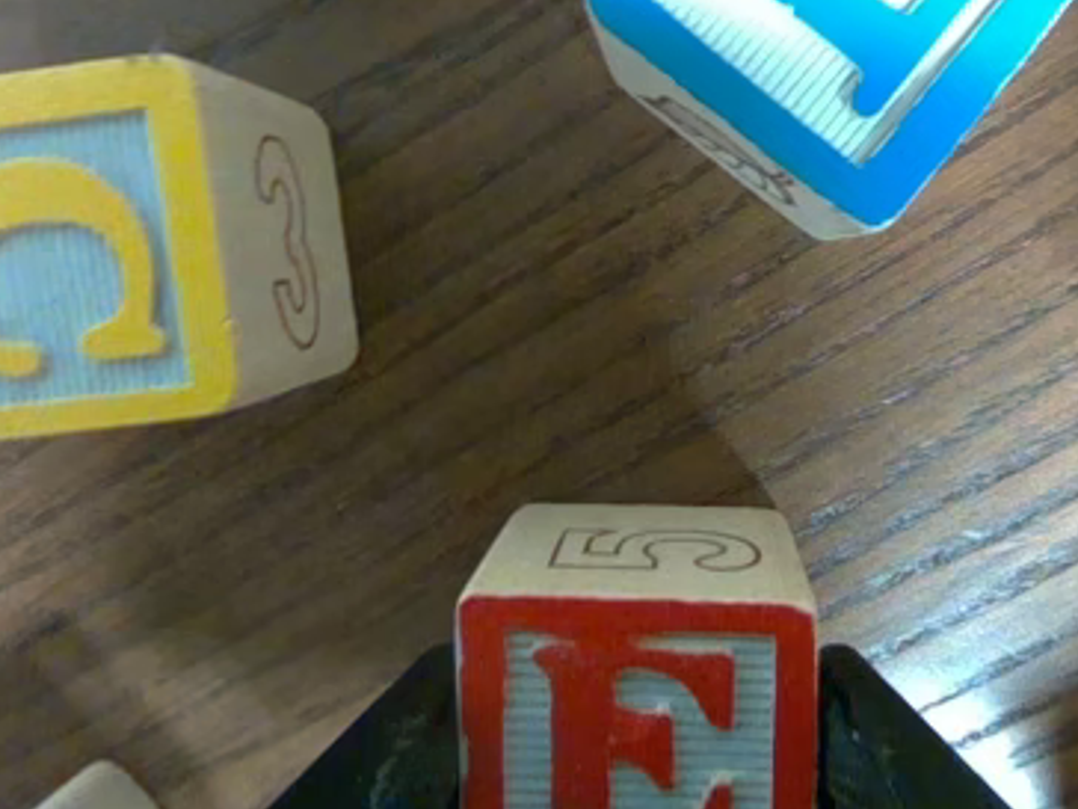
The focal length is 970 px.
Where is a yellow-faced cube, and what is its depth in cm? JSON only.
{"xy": [105, 235], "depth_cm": 7.7}
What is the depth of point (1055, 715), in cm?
10.8
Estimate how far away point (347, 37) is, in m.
0.105
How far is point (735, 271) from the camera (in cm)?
10.5
